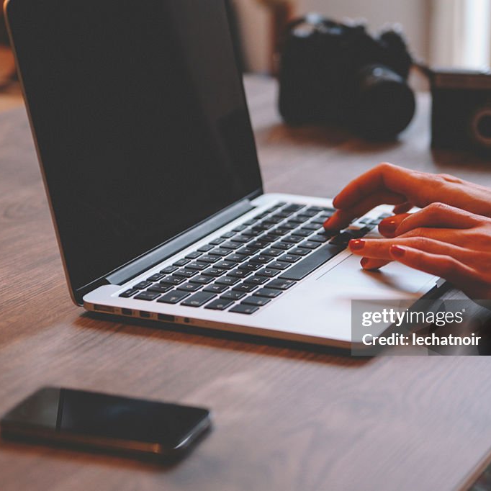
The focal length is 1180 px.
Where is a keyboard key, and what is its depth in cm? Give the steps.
Pixel: (311, 263)
Opposite edges: (267, 285), (343, 247)
Apparent size = √((343 - 267)² + (285 - 247)²) = 85 px
True size ≈ 6.1 cm
Distance = focal length · true size / apparent size = 1180 · 6.1 / 85 = 84.7 cm
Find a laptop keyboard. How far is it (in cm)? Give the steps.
Pixel: (250, 260)
Opposite edges: (120, 296), (383, 216)
Apparent size = √((383 - 120)² + (296 - 216)²) = 275 px
True size ≈ 19.6 cm
Distance = focal length · true size / apparent size = 1180 · 19.6 / 275 = 84.1 cm
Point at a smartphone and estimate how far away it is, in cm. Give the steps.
Pixel: (106, 422)
Opposite edges: (3, 415), (206, 430)
Apparent size = √((206 - 3)² + (430 - 415)²) = 204 px
True size ≈ 11.9 cm
Distance = focal length · true size / apparent size = 1180 · 11.9 / 204 = 68.8 cm
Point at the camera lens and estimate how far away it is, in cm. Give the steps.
Pixel: (381, 104)
Opposite edges: (379, 140), (384, 66)
Apparent size = √((384 - 379)² + (140 - 66)²) = 74 px
True size ≈ 7.3 cm
Distance = focal length · true size / apparent size = 1180 · 7.3 / 74 = 116.4 cm
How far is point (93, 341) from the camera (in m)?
0.779
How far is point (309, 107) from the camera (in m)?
1.231
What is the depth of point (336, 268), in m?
0.835
